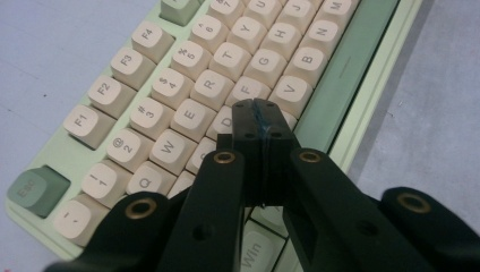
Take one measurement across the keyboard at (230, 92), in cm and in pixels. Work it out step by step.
Physical size ~ 20.2 cm
Endpoints: (39, 154), (404, 37)
Size in the image = sqrt((404 - 39)**2 + (154 - 37)**2) = 383 px
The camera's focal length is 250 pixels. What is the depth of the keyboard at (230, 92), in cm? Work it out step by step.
Distance from the camera = focal length * physical size / size in the image = 250 * 20.2 / 383 = 13.2 cm
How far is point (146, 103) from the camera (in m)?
0.12
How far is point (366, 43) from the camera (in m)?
0.12
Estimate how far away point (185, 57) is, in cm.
12.8
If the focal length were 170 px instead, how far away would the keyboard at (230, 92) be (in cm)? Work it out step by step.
Distance from the camera = focal length * physical size / size in the image = 170 * 20.2 / 383 = 9.0 cm
